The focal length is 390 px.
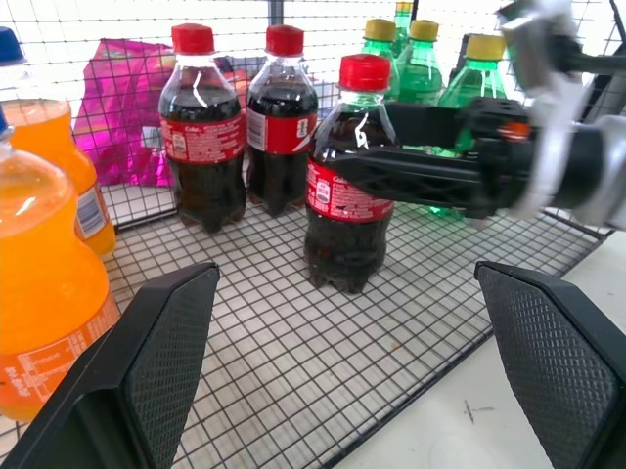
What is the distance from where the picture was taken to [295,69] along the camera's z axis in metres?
0.32

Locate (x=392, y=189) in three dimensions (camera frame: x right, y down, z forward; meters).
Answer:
(0.042, -0.025, 0.201)

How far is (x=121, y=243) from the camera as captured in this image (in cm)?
32.6

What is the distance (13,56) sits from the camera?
21.8cm

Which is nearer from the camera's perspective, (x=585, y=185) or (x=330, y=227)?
(x=585, y=185)

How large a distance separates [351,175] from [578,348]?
163mm

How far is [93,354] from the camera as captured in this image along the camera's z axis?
0.06m

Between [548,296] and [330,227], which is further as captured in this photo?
[330,227]

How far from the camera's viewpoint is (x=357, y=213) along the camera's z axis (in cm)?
24.9

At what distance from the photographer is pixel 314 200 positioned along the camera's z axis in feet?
0.84

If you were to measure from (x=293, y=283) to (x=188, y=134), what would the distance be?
13.8cm

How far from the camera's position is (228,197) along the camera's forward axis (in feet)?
1.07

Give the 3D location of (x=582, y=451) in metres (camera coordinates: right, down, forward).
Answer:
(0.045, 0.036, 0.064)

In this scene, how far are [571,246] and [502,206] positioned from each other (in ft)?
0.72

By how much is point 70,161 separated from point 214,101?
10.6cm

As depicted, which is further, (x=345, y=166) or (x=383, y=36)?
(x=383, y=36)

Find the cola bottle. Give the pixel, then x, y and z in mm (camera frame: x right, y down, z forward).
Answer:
[344,239], at (22, 3, 264)

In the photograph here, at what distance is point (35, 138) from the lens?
229mm
